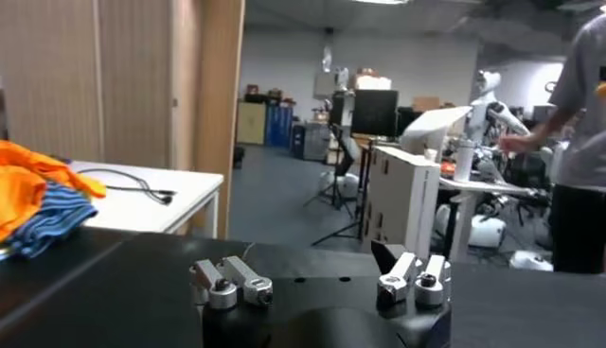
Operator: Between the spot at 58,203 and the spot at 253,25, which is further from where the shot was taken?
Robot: Probably the spot at 253,25.
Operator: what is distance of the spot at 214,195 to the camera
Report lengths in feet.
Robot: The depth is 3.7 feet.
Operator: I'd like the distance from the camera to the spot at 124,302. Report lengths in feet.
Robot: It's roughly 1.4 feet from the lens.
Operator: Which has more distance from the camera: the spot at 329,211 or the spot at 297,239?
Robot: Farther: the spot at 329,211
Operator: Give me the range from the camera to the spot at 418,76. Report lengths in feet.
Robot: Depth: 21.9 feet.
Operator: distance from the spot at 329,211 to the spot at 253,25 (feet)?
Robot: Roughly 17.2 feet.
